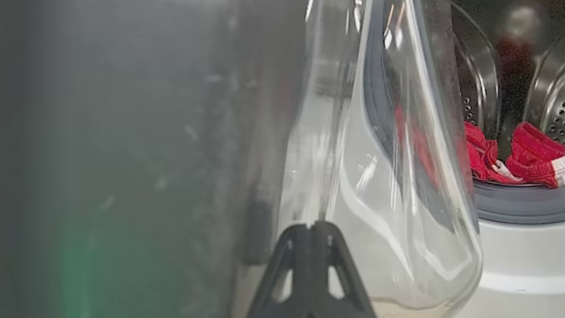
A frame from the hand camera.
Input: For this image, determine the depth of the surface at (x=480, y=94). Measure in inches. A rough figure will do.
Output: The surface at (x=480, y=94) lies at roughly 29 in from the camera.
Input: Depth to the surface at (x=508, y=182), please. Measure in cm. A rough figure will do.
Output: The distance between the lens and the surface at (x=508, y=182) is 53 cm.
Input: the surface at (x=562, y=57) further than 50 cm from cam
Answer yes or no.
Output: Yes.
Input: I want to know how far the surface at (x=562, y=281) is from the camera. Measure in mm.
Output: Looking through the camera, the surface at (x=562, y=281) is about 480 mm away.
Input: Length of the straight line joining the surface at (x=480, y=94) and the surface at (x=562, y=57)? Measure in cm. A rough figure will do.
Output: The actual distance between the surface at (x=480, y=94) and the surface at (x=562, y=57) is close to 13 cm.
